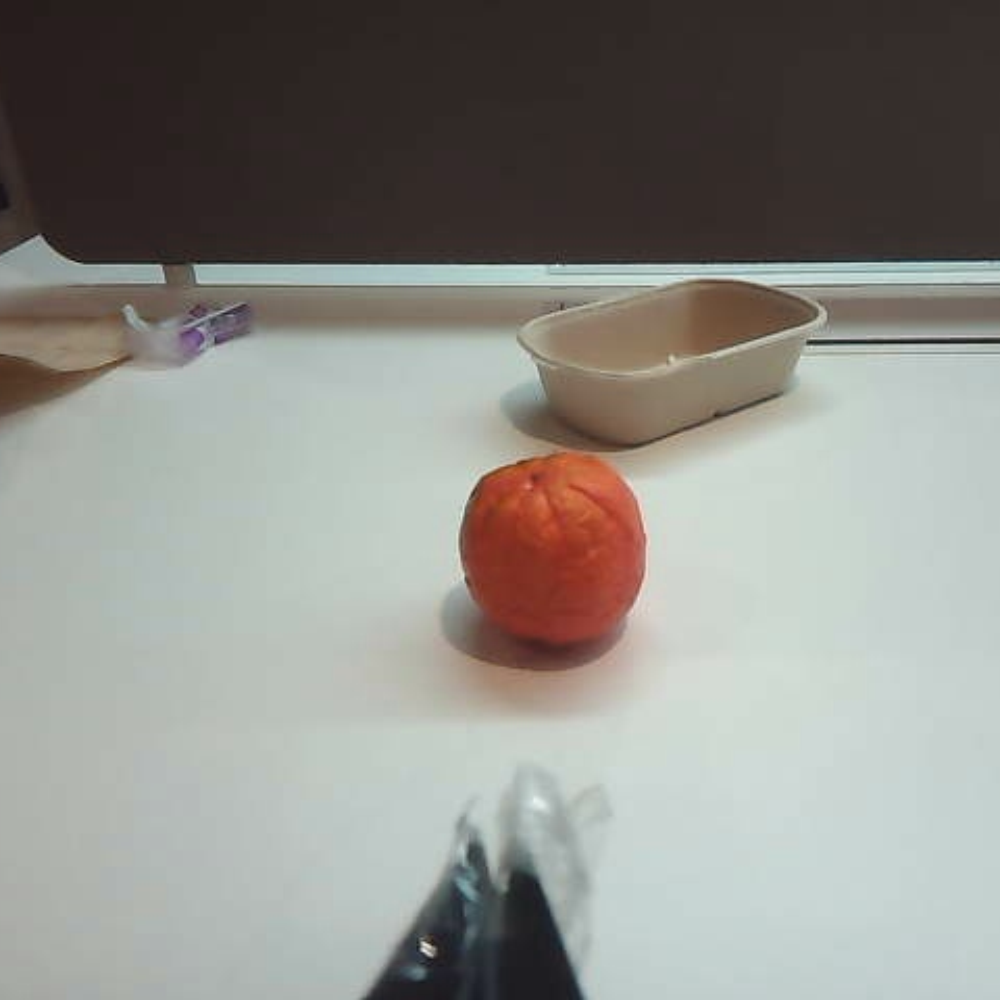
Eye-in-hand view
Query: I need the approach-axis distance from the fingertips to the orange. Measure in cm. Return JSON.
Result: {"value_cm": 21}
